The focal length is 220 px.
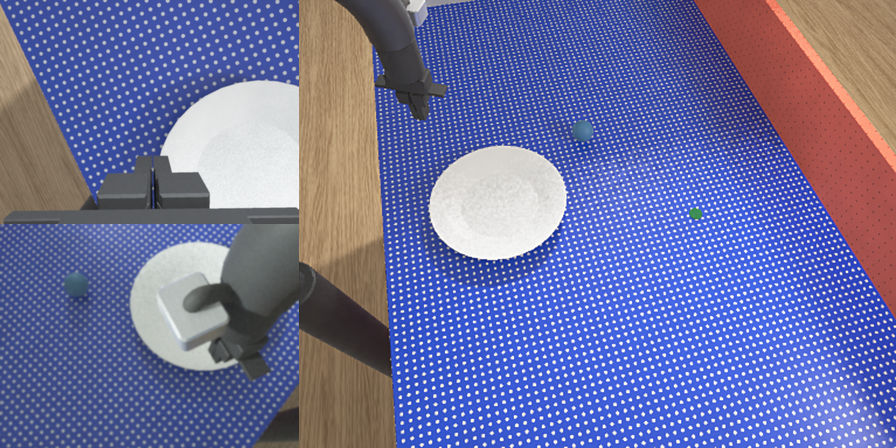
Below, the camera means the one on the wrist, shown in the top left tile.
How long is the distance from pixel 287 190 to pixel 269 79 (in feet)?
0.478

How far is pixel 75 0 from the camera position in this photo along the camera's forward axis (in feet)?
0.949

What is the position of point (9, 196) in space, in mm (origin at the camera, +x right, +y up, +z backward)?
(-810, -491, -1282)

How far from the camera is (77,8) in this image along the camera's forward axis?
11.42 inches

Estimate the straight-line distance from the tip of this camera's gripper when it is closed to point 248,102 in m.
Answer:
0.184

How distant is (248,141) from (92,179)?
0.216 meters

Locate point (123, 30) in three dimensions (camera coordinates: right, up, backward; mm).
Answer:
(-34, 106, -289)

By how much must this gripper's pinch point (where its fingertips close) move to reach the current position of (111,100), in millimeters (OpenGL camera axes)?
(-53, 55, -155)

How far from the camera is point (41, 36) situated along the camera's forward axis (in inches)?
11.67

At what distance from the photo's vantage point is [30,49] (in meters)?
0.299

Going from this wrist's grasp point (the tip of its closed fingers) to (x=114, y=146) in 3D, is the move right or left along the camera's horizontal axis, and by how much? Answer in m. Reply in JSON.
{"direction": "left", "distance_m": 0.050}

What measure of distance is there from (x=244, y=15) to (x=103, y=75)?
0.195m

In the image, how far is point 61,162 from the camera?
4.075 feet

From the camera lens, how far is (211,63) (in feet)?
0.933

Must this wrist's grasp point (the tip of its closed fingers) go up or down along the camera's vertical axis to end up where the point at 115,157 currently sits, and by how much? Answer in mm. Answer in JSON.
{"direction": "down", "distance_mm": 24}

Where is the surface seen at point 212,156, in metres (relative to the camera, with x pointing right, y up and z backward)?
(0.082, -0.059, -0.291)

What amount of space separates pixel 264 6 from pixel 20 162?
1.382 m

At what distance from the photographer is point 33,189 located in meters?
1.268

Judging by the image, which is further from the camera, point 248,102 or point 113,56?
point 113,56

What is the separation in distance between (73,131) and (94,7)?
166 mm

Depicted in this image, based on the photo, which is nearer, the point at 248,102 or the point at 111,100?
the point at 248,102

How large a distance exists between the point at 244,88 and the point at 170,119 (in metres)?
0.098

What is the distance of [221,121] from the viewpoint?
0.282 m

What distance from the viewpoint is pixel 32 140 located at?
1.243 meters
